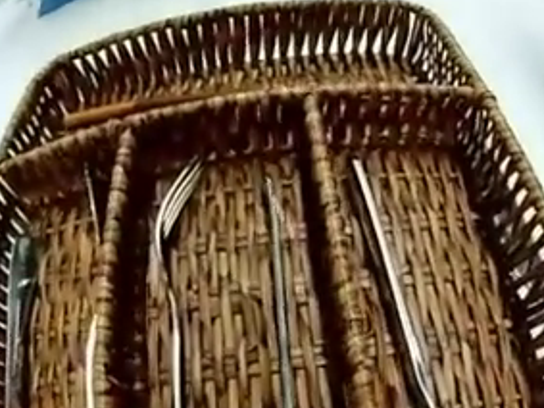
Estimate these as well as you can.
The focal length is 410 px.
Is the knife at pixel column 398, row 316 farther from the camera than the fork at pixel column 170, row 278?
no

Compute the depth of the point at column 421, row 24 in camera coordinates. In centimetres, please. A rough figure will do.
23 centimeters

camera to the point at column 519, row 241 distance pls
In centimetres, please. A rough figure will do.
15 centimeters

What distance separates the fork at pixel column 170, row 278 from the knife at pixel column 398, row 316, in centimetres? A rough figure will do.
10 centimeters

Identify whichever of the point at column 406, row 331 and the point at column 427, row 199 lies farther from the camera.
the point at column 427, row 199

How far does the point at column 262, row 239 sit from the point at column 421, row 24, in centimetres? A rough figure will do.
17 centimeters

